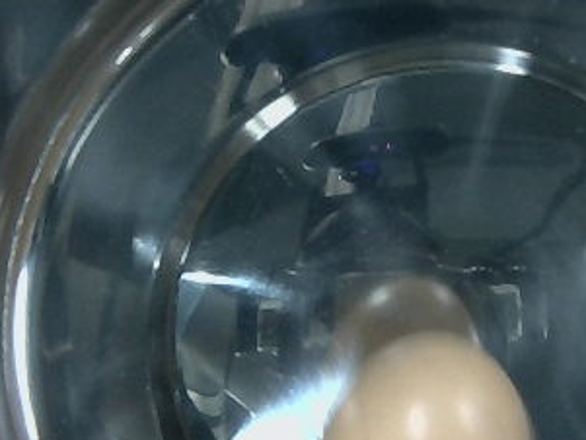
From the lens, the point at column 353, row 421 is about 15.9 centimetres away.
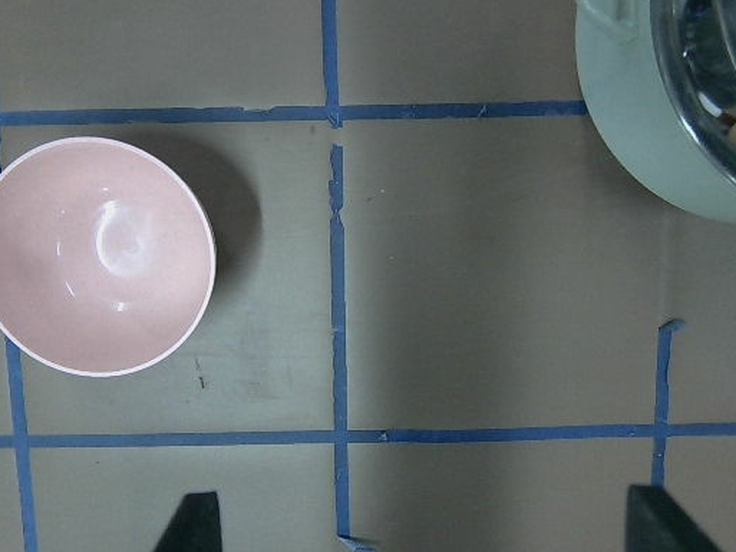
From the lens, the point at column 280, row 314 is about 48.4 centimetres away.
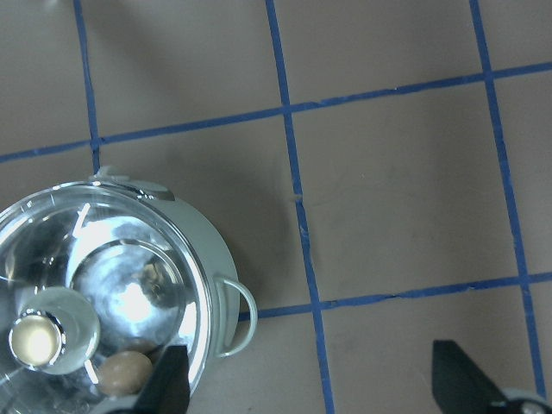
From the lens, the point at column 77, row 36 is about 50.2 centimetres away.
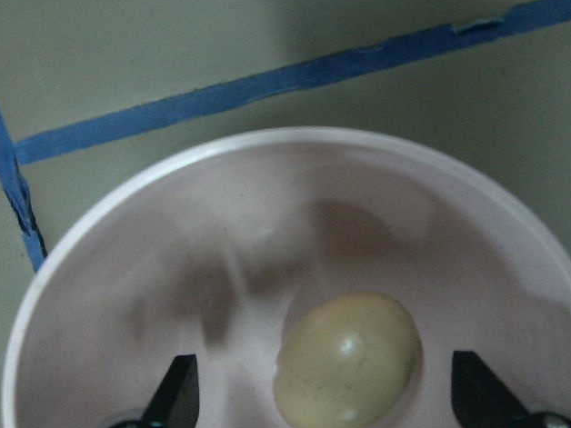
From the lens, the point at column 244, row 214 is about 15.1 centimetres away.
